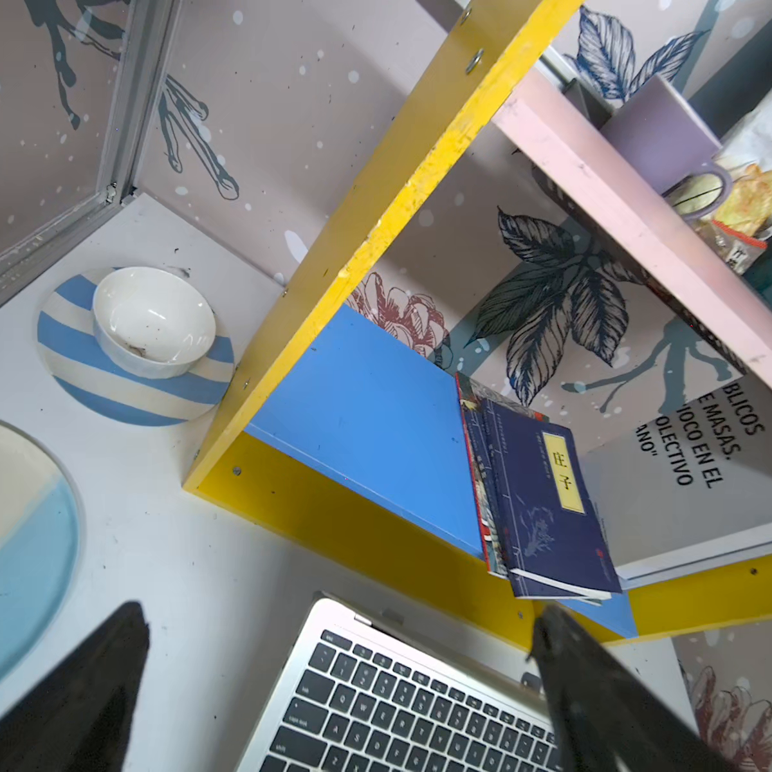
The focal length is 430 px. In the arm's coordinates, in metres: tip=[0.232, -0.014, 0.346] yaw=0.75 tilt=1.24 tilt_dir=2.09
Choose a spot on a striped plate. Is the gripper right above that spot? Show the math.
Striped plate: pixel (128, 397)
Where the gripper would land: (90, 727)
Offset right in the picture ≈ -0.051 m (measured parallel to the ground, though from here the point appears right of the landing spot)
Offset up in the picture ≈ 0.254 m
Picture right, in the arm's axes = (cos(yaw), sin(yaw)) = (cos(0.75), sin(0.75)) = (0.732, 0.682)
Picture up, in the arm's axes = (-sin(yaw), cos(yaw)) = (-0.682, 0.732)
Move = offset right * picture right + offset up * picture up = -0.051 * (0.732, 0.682) + 0.254 * (-0.682, 0.732) = (-0.211, 0.151) m
Target = tip + move = (0.232, -0.014) + (-0.211, 0.151) = (0.021, 0.137) m
Length of the move = sqrt((-0.211)^2 + 0.151^2) = 0.259 m
Lined up (within 0.02 m)? 0.259 >= 0.02, so no
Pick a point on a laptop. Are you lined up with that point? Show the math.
Laptop: pixel (376, 703)
Where the gripper would land: (90, 727)
Offset right in the picture ≈ 0.174 m
Offset up in the picture ≈ 0.012 m
Picture right, in the arm's axes = (cos(yaw), sin(yaw)) = (cos(0.75), sin(0.75)) = (0.732, 0.682)
Picture up, in the arm's axes = (-sin(yaw), cos(yaw)) = (-0.682, 0.732)
Move = offset right * picture right + offset up * picture up = 0.174 * (0.732, 0.682) + 0.012 * (-0.682, 0.732) = (0.119, 0.127) m
Target = tip + move = (0.232, -0.014) + (0.119, 0.127) = (0.351, 0.113) m
Length of the move = sqrt(0.119^2 + 0.127^2) = 0.174 m
Lined up (within 0.02 m)? 0.174 >= 0.02, so no
